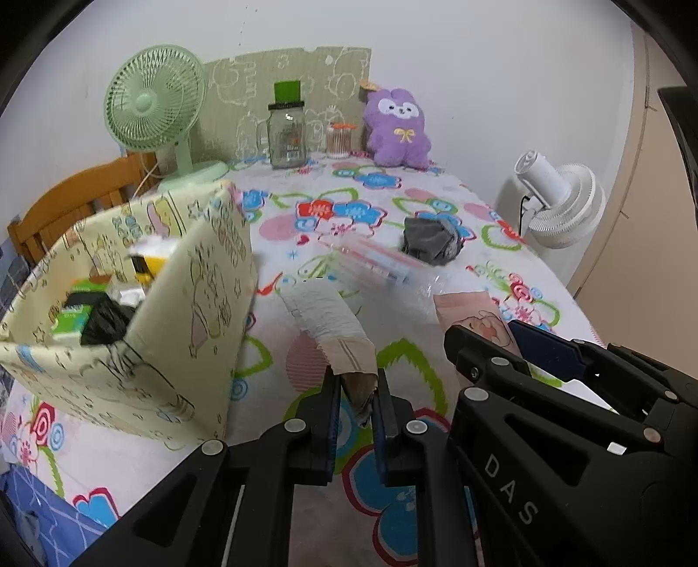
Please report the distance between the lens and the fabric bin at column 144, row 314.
7.5cm
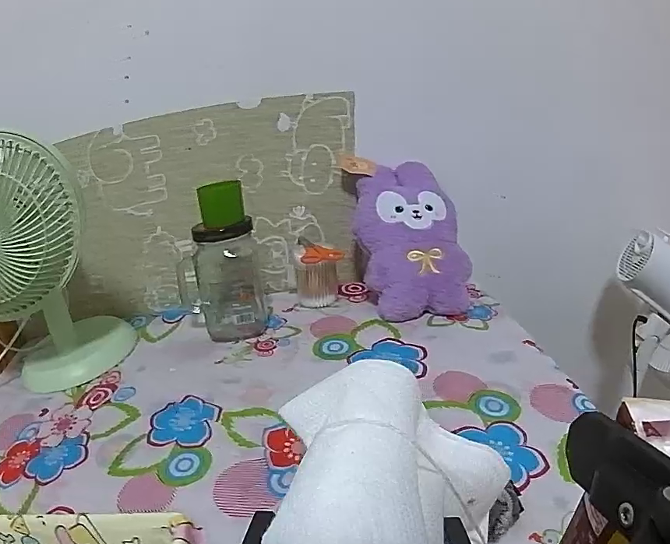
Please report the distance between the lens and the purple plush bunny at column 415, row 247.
58.7cm
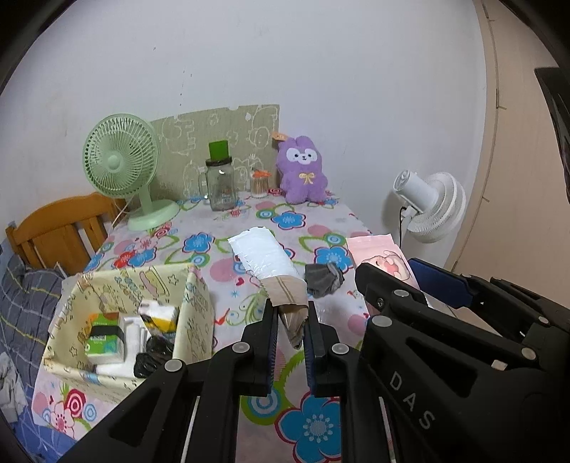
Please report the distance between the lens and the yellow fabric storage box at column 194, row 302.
21.1cm
